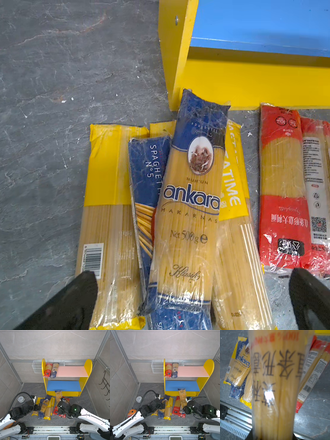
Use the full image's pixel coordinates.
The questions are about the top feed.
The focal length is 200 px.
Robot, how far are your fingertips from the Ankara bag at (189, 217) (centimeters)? 14.6 centimeters away.
